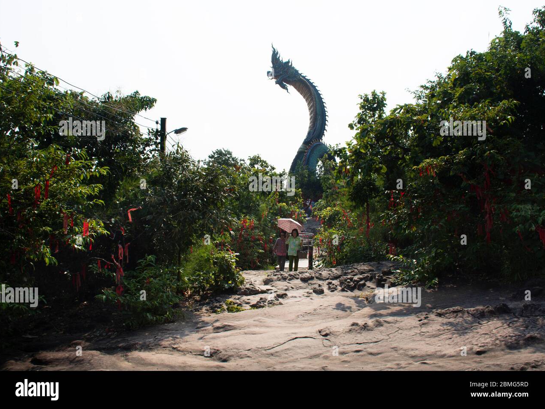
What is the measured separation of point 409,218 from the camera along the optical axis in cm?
952

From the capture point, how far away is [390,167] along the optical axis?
1061cm

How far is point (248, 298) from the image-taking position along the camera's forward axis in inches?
384

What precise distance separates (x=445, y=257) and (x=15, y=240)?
7804 millimetres

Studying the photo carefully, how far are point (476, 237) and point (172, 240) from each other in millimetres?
6448

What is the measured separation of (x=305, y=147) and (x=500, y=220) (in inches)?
1470

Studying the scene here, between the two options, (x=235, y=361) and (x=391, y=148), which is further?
(x=391, y=148)

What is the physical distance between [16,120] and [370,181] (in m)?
7.78

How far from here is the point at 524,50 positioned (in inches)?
382

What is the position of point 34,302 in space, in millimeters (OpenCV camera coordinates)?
(-4064, 1670, 7294)

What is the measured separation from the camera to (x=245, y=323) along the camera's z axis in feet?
24.8

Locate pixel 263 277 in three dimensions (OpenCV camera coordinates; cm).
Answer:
(-26, 224, 1305)

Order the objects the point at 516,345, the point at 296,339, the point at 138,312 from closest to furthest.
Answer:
1. the point at 516,345
2. the point at 296,339
3. the point at 138,312

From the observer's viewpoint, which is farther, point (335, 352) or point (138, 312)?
point (138, 312)

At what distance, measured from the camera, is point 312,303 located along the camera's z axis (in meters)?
8.98

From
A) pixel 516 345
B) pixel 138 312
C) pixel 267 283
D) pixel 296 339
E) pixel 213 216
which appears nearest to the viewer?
pixel 516 345

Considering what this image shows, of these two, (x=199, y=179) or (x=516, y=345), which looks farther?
(x=199, y=179)

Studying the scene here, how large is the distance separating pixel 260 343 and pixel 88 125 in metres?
7.65

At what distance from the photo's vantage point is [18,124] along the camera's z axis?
24.0 ft

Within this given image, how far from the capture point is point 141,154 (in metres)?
12.1

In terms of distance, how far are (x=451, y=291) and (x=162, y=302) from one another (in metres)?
5.83

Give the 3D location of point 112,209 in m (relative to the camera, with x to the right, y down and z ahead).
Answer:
(-3.56, 0.11, 9.48)

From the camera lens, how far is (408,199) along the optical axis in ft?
31.0
